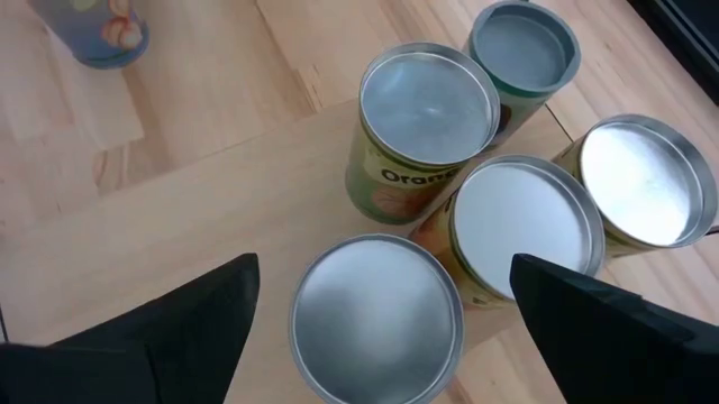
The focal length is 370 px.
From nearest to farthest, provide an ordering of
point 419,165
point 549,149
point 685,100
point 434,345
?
point 434,345 → point 419,165 → point 549,149 → point 685,100

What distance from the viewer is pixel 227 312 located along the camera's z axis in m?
0.085

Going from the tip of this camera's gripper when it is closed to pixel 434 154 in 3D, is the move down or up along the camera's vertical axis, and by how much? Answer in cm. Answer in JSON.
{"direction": "up", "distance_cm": 4.2}

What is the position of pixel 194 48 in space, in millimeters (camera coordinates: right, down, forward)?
(-150, -145, 335)

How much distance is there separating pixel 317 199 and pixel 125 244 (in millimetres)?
126

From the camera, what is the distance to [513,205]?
16.1 cm

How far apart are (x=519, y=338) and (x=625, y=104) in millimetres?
267

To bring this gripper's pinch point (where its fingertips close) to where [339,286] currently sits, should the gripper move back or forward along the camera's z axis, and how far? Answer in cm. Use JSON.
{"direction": "forward", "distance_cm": 3.1}

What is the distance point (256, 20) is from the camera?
352 mm

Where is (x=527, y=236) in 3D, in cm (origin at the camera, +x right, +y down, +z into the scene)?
(7.3, 1.3, 15.6)

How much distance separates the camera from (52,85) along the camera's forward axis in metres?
0.309

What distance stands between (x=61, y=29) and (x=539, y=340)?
376 mm

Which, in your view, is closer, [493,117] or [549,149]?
[493,117]

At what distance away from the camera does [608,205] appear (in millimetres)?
164

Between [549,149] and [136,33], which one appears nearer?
[549,149]

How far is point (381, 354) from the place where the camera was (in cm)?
13.4

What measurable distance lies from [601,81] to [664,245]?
0.924 ft

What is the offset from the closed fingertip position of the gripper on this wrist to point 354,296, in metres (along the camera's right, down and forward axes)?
(-0.012, 0.017, 0.031)

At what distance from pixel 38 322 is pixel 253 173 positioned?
15.2cm

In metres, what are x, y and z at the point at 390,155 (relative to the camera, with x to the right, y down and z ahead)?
(0.015, -0.023, 0.169)

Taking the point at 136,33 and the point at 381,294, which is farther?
the point at 136,33

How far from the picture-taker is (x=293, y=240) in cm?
24.3

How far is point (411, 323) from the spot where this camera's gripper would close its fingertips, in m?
0.042

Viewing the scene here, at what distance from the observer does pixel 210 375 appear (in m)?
0.078

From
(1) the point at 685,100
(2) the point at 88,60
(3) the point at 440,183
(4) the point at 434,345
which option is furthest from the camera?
(1) the point at 685,100

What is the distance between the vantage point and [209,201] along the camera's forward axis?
246 mm

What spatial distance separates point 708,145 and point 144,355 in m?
0.498
